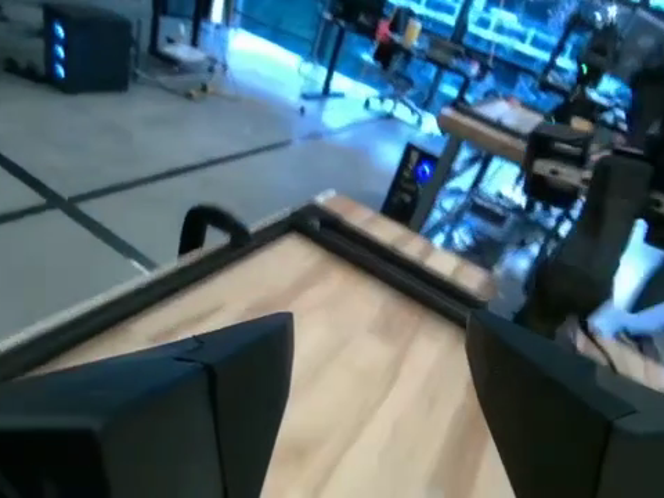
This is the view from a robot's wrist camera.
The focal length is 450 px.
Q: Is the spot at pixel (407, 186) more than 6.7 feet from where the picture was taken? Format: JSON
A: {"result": true}
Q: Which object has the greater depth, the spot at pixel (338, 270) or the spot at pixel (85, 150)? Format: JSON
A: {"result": "spot at pixel (85, 150)"}
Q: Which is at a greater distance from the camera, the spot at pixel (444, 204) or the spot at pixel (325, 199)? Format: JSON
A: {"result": "spot at pixel (444, 204)"}
